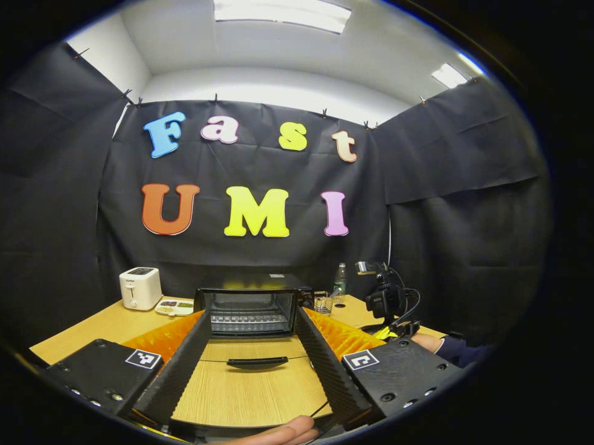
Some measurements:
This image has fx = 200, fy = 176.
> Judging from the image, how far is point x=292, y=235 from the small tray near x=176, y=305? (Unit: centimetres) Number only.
67.7
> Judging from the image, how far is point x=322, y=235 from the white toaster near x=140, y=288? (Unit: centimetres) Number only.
91.7
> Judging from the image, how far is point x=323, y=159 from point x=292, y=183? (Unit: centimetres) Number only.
29.5
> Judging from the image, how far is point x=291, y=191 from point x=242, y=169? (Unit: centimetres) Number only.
29.3
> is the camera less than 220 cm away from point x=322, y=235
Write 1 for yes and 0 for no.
1
